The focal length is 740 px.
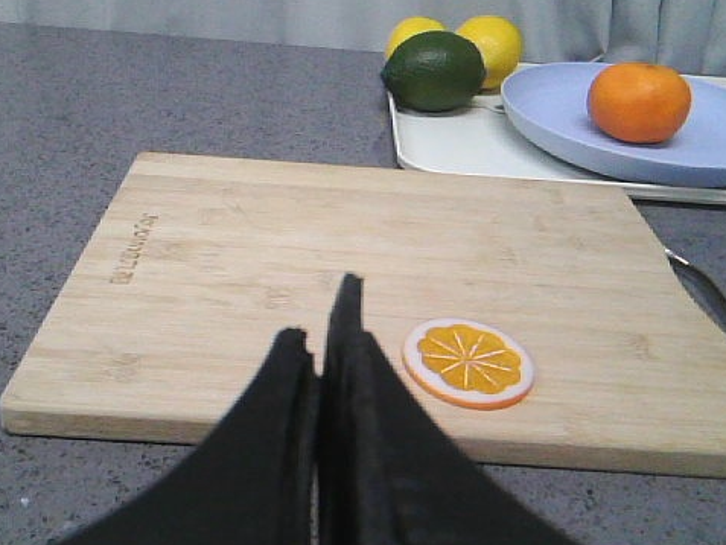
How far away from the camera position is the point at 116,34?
754 mm

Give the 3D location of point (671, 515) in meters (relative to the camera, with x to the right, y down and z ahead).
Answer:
(0.120, 0.094, 0.306)

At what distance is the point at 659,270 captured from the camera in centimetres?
42.8

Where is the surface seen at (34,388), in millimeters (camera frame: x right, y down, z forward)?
(-133, 47, 304)

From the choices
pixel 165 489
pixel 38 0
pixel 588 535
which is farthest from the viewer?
pixel 38 0

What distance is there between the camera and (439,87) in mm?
606

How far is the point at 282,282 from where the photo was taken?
382 millimetres

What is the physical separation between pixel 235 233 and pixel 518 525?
358 millimetres

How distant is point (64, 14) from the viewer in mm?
748

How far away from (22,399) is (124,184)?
0.185 m

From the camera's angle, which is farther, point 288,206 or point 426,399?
point 288,206

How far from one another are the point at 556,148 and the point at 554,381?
257mm

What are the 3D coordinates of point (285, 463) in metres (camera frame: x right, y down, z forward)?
(-0.008, 0.021, 0.083)

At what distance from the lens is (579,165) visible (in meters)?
0.546

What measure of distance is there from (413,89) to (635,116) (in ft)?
0.566

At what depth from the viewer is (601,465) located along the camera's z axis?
1.046 feet

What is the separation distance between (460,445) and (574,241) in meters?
0.183

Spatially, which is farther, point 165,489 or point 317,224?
point 317,224

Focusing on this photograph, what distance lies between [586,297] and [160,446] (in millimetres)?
225

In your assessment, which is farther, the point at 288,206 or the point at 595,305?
the point at 288,206

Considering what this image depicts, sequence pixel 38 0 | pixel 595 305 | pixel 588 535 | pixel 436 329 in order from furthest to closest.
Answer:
pixel 38 0 → pixel 595 305 → pixel 436 329 → pixel 588 535

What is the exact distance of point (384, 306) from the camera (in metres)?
0.374

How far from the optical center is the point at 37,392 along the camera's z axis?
302 mm
